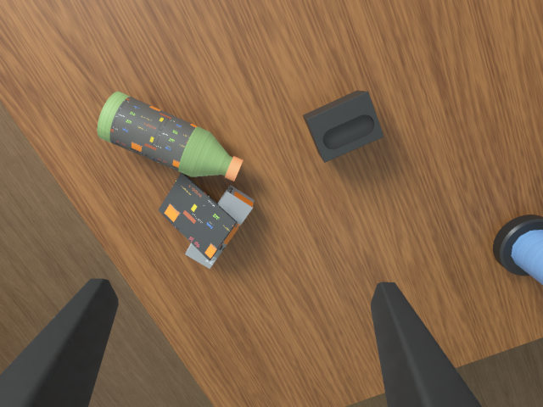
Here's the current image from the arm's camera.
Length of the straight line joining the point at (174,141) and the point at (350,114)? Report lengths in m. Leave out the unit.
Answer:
0.206
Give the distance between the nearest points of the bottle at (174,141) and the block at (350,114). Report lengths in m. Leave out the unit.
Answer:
0.092
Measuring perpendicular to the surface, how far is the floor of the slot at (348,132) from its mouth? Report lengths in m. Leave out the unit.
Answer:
0.007
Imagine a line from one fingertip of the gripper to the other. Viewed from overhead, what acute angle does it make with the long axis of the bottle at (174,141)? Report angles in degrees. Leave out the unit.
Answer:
24
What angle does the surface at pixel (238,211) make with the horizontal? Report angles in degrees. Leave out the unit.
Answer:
0
